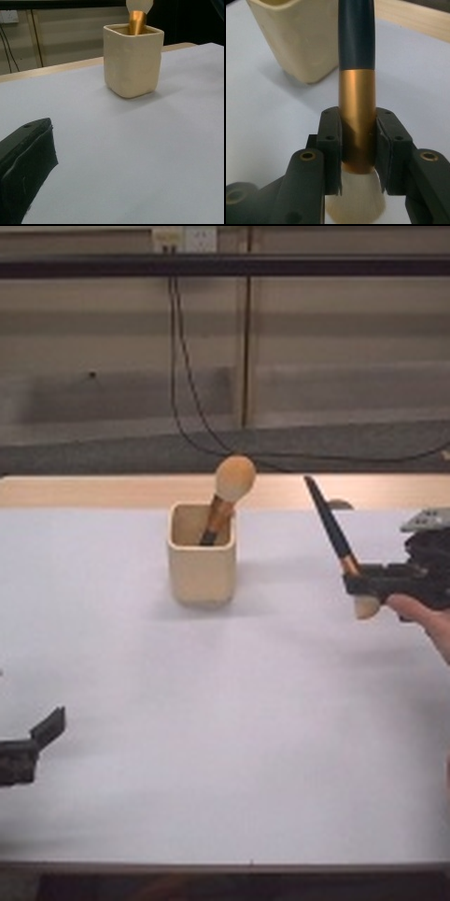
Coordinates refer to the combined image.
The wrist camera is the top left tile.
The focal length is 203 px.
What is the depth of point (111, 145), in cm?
25.8
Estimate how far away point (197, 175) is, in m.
0.224
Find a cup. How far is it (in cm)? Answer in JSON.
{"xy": [132, 59], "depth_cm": 30.9}
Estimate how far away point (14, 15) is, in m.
1.207
